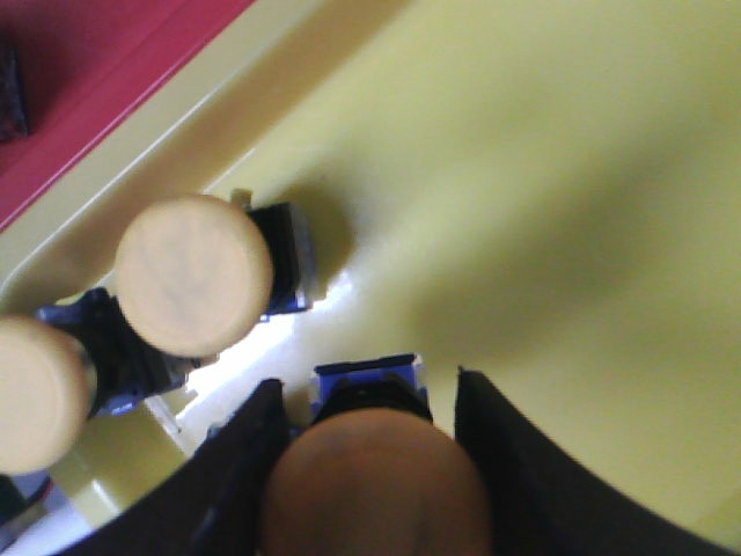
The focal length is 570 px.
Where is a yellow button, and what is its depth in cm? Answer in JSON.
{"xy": [193, 265], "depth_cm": 13.8}
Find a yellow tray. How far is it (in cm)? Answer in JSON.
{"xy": [511, 173], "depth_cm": 20.5}
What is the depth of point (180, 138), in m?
0.190
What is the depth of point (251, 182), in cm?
21.4
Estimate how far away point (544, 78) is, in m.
0.203
